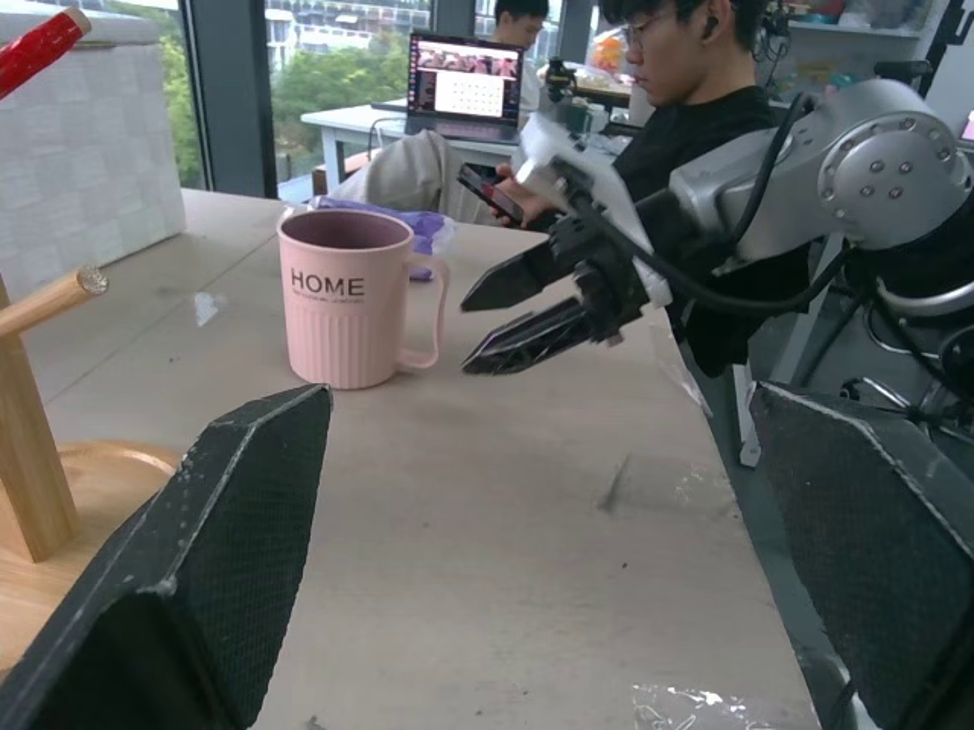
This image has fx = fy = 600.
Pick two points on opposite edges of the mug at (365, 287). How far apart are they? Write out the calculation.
Physical span ≈ 11.7 cm
Opposite edges: (359, 211), (373, 385)
Apparent span = sqrt((373 - 359)^2 + (385 - 211)^2) = 175 px
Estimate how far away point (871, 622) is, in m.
0.070
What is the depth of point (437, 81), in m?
1.491
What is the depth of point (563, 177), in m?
0.271
